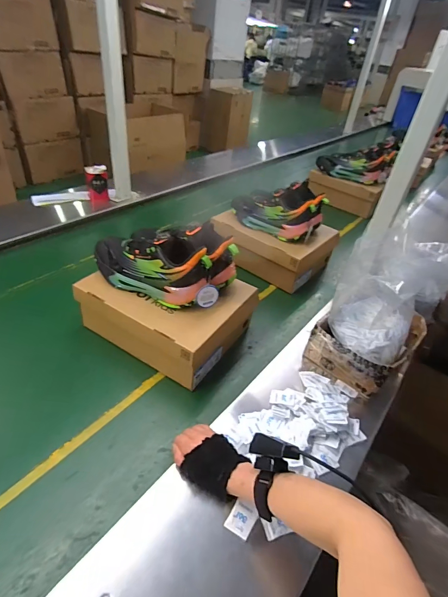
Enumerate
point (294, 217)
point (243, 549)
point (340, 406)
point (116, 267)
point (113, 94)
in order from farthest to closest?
point (113, 94), point (294, 217), point (116, 267), point (340, 406), point (243, 549)

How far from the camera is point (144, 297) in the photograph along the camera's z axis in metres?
0.712

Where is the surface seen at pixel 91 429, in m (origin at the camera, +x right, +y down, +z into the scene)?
(-0.236, 0.233, 0.602)

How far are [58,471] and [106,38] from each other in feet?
3.661

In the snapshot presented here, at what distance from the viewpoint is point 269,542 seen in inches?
18.59

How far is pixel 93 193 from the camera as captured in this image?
1.219m

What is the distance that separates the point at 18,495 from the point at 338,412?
535 mm

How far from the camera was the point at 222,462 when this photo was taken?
0.504m

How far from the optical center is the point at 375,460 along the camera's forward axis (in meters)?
0.793

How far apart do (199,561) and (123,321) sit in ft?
1.354

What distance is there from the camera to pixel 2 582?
0.434 m

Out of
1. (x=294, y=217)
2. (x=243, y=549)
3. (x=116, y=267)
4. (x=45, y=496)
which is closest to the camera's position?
(x=243, y=549)

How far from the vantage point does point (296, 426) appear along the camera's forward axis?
593 mm

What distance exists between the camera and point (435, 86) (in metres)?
0.583

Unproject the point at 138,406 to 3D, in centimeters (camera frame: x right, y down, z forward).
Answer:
(-16.0, 20.3, 63.9)

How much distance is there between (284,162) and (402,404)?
141.7 centimetres

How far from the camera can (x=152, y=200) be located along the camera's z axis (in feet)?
4.381

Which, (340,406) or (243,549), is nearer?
(243,549)

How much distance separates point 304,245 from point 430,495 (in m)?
1.009

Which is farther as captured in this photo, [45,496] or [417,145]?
[417,145]

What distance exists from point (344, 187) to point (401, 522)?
1228mm

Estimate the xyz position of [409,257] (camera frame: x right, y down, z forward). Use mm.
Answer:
(408, -91, 750)

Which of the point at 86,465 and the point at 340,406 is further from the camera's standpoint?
the point at 340,406
